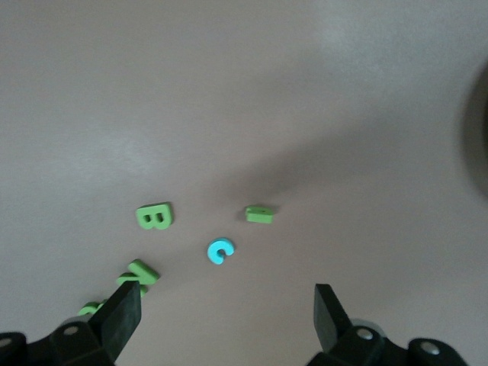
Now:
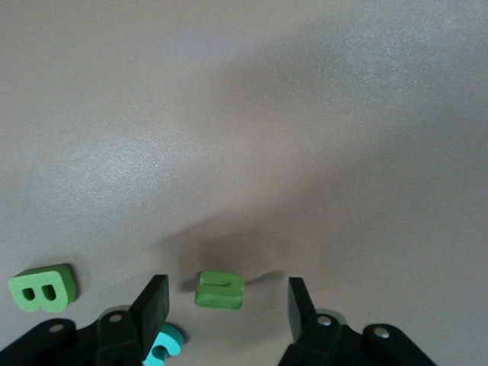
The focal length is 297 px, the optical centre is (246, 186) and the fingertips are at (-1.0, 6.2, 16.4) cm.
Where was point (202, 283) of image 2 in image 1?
[247, 211]
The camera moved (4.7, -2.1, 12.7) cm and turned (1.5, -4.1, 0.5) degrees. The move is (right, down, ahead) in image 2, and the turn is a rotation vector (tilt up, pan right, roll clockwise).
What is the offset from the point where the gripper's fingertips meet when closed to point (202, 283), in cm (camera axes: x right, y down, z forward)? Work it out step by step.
Match in image 1: (247, 211)
Lens distortion: small
Corrected for the turn = (247, 211) rotated by (-1.5, 4.1, -0.5) degrees = (269, 219)
Disparity in x = 269 - 202 = 67 px
Pixels from centre = 269 - 246 = 23 px
Depth = (focal length * move right - pixels from centre * move ahead) / disparity = (297 * 4.7 - 23 * 12.7) / 67 = (1395.9 - 292.1) / 67 = 1103.8 / 67 = 16.5 cm
Right of the camera = (x - centre x) * depth / focal length = (202 - 246) * 16.5 / 297 = -2.4 cm
Down from the camera = (y - centre y) * depth / focal length = (283 - 186) * 16.5 / 297 = 5.4 cm
From the fingertips = (right, down, depth) - fingertips = (-2.4, 5.4, 16.5) - (-1.0, 6.2, 16.4) = (-1.4, -0.8, 0.1) cm
Is that point where the fingertips would close? yes
